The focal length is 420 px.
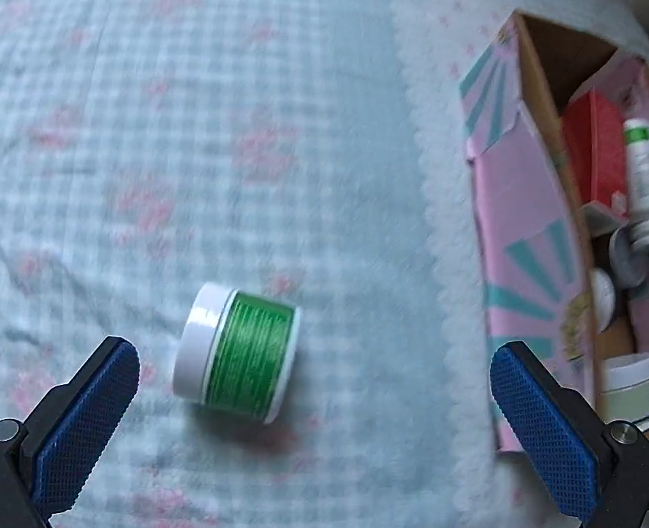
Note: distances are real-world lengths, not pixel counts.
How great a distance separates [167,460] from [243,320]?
0.391ft

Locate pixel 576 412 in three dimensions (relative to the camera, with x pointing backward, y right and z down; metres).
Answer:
(-0.074, 0.054, 0.033)

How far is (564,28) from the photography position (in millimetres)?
264

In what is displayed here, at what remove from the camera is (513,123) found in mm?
259

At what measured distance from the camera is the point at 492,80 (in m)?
0.291

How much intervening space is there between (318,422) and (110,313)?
6.06 inches

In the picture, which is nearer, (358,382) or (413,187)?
(358,382)

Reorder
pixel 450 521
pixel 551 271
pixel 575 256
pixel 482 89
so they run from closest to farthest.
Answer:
pixel 575 256 → pixel 551 271 → pixel 450 521 → pixel 482 89

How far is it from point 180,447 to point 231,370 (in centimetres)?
8.9

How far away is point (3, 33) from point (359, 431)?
46.9cm

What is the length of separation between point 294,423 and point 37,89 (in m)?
0.332

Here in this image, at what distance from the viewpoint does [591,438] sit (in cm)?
6.6

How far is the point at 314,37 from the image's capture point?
328mm

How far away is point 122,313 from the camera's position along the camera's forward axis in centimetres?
25.2

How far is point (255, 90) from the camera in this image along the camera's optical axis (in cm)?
30.7

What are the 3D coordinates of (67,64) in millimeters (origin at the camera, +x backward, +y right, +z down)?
(-278, -221, -165)

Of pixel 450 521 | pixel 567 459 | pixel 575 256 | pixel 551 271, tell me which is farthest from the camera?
pixel 450 521

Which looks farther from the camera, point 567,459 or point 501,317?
point 501,317

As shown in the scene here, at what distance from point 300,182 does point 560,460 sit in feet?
0.848

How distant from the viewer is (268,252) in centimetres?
28.4

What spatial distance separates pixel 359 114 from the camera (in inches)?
12.61

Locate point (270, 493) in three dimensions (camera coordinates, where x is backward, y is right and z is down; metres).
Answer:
(-0.244, -0.034, 0.152)
